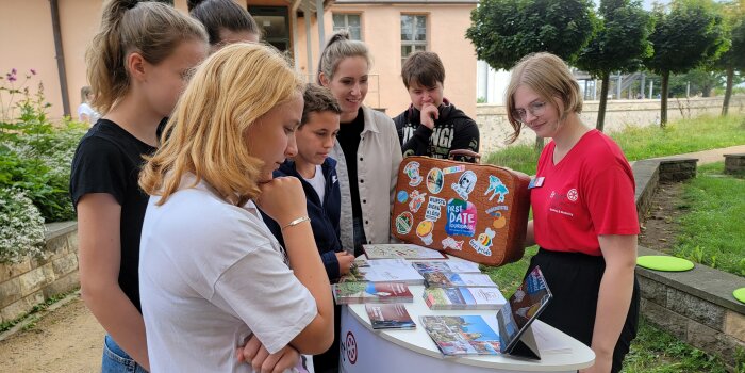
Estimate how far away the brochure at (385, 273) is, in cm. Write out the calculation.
Endpoints: (356, 269), (419, 273)
Actual size ≈ 25.2 cm
Size in pixels = sqrt((419 - 356)^2 + (273 - 269)^2) = 63 px
Focal length ≈ 470 px
Depth = focal length * actual size / size in pixels = 470 * 25.2 / 63 = 188.0 cm
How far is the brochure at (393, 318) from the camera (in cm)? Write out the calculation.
Endpoints: (365, 305), (415, 326)
Actual size ≈ 17.6 cm
Size in pixels = sqrt((415 - 365)^2 + (326 - 305)^2) = 54 px
Depth = focal length * actual size / size in pixels = 470 * 17.6 / 54 = 153.2 cm
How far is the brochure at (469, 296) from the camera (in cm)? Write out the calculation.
Endpoints: (422, 298), (504, 298)
Actual size ≈ 28.2 cm
Size in pixels = 504 - 422 = 82 px
Depth = focal length * actual size / size in pixels = 470 * 28.2 / 82 = 161.6 cm
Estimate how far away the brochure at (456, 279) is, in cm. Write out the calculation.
Endpoints: (424, 279), (491, 279)
Actual size ≈ 25.8 cm
Size in pixels = 491 - 424 = 67 px
Depth = focal length * actual size / size in pixels = 470 * 25.8 / 67 = 181.0 cm
